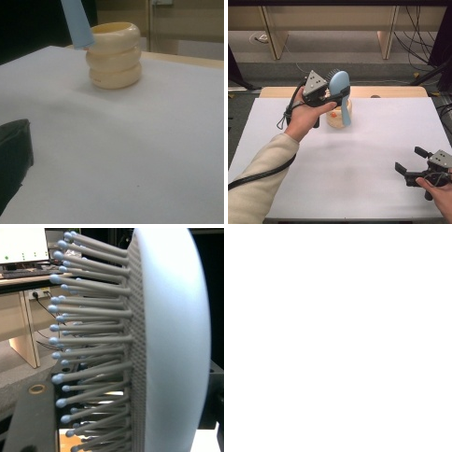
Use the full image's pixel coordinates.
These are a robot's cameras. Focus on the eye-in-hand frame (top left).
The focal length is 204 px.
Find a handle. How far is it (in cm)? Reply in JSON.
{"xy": [76, 21], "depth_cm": 25.5}
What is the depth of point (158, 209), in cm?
18.0
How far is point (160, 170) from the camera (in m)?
0.214
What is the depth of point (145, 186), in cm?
20.1
